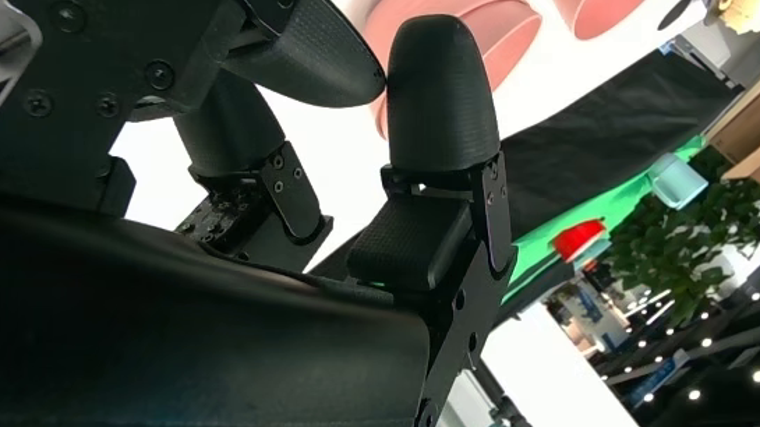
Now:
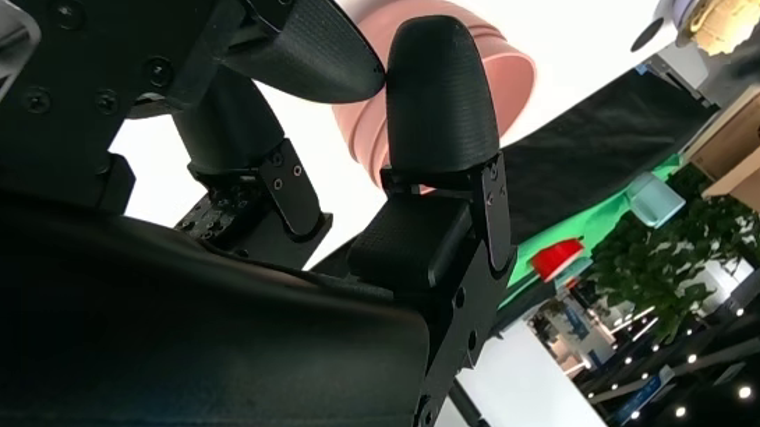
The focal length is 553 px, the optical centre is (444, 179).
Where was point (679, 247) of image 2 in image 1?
[696, 231]
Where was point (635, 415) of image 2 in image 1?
[648, 397]
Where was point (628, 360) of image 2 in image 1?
[642, 344]
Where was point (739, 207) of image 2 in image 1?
[759, 190]
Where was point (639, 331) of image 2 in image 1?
[653, 315]
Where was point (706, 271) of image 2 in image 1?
[722, 255]
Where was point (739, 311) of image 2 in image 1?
[755, 296]
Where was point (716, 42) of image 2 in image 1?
[745, 20]
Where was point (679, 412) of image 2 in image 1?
[693, 395]
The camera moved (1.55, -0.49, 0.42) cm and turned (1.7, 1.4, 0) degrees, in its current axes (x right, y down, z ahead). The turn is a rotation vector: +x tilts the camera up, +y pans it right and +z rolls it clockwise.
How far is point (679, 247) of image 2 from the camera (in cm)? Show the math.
Match in image 1: (696, 231)
Lens distortion: small
With the camera's turn undone = (696, 231) rotated by (-1.7, -1.4, 0) degrees = (681, 247)
Parallax in x = 681 - 679 = 2 px, too small to triangulate
Estimated depth ~ 355.7 cm
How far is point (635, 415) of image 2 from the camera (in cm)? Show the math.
Match in image 1: (648, 397)
Lens distortion: small
With the camera's turn undone = (648, 397) rotated by (-1.7, -1.4, 0) degrees = (635, 414)
Parallax in y = 414 - 415 = -1 px, too small to triangulate
Estimated depth ~ 499.5 cm
